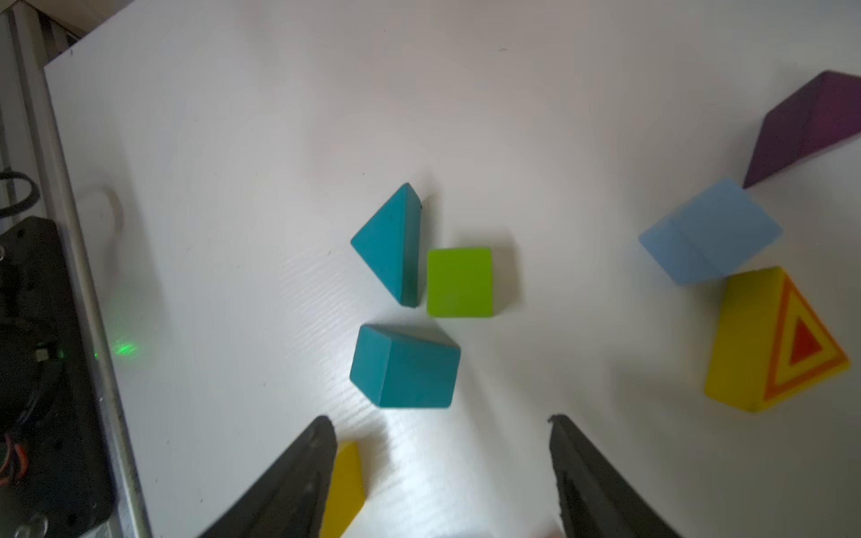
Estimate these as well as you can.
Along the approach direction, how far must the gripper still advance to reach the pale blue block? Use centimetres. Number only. 5.7
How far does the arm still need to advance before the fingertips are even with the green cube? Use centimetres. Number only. 5.6
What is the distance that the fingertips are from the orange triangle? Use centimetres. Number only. 13.4
